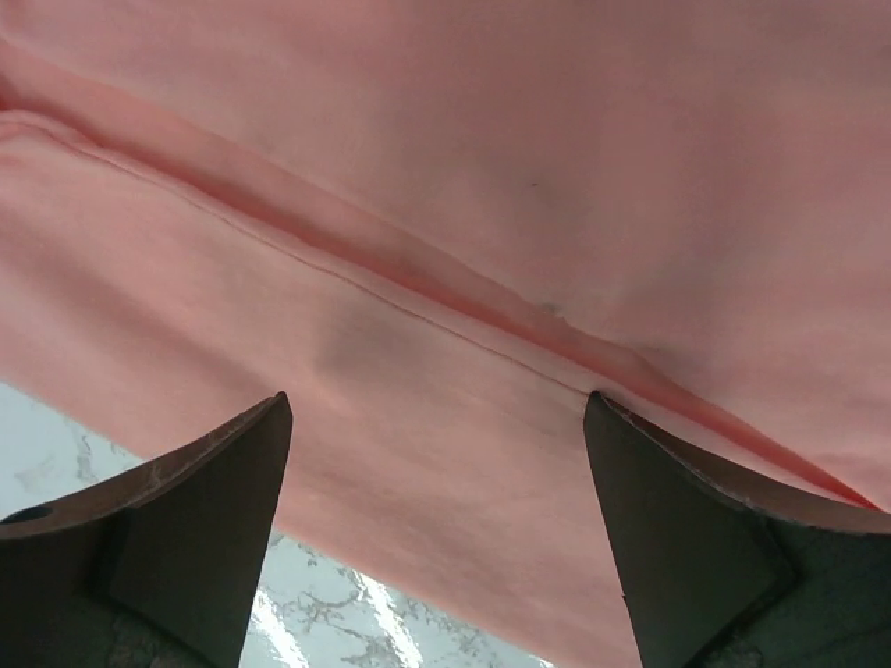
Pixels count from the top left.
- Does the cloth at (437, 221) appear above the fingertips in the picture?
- Yes.
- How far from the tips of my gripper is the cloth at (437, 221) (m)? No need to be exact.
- It's 0.05 metres.
